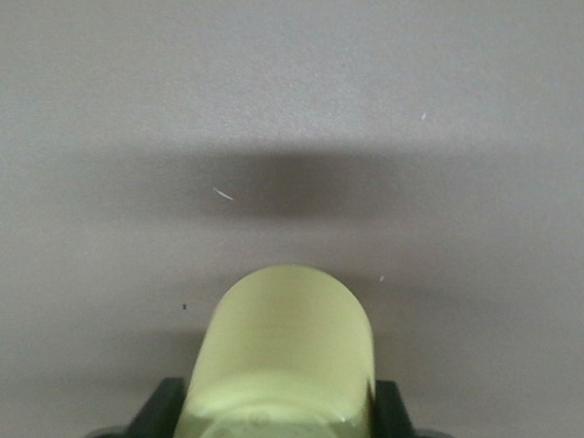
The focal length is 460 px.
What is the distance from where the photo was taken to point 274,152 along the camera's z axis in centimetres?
19.2

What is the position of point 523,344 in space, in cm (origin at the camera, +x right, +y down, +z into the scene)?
(10.4, 5.6, 19.7)

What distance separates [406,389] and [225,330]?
0.318 feet

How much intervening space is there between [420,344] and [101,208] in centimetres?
15.2

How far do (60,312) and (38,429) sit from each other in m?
0.060

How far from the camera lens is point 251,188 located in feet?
0.639

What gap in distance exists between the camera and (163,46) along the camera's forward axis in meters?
0.189

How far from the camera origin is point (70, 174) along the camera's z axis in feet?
0.650

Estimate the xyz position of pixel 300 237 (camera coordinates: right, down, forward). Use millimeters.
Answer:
(4, 8, 196)

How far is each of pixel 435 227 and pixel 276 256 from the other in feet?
0.228

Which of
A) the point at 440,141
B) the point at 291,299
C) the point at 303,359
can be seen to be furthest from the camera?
the point at 440,141

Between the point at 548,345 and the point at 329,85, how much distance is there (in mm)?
150

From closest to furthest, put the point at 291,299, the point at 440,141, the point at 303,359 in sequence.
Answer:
1. the point at 303,359
2. the point at 291,299
3. the point at 440,141

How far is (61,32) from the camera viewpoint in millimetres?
191

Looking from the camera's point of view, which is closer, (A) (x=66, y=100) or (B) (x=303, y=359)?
(B) (x=303, y=359)

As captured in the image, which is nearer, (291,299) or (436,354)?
(291,299)

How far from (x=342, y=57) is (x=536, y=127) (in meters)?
0.086

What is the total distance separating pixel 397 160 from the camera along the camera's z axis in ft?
0.623

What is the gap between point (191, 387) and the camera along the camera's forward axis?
0.449 feet

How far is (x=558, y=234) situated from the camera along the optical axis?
0.624 feet

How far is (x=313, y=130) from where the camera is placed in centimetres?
19.0

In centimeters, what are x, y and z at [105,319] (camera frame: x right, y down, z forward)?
(-8.4, 4.5, 20.6)
